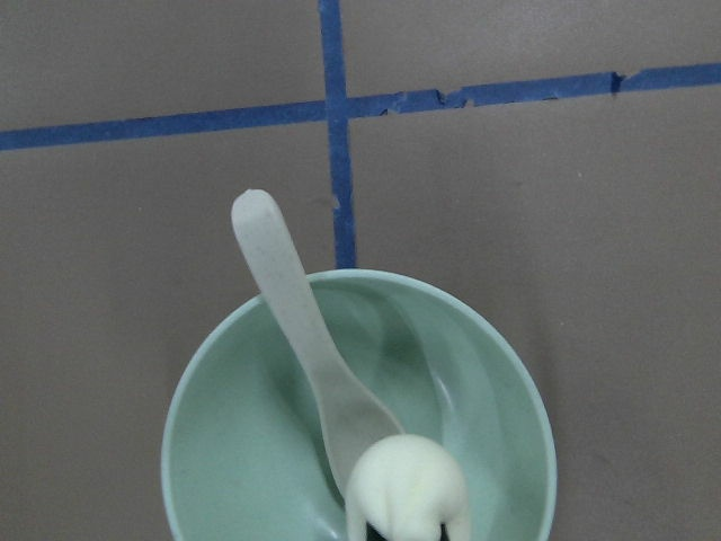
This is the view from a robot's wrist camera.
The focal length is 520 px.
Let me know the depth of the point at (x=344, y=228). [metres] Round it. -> Close to 0.24 metres.
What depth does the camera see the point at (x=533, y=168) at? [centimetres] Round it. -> About 23 centimetres.
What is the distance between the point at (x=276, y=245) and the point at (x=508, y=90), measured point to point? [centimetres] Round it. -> About 13 centimetres, straight-line.
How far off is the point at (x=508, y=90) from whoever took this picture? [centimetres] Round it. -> Roughly 24 centimetres.
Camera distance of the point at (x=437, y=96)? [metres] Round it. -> Close to 0.24 metres.
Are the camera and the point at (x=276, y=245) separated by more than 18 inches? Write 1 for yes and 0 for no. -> 0
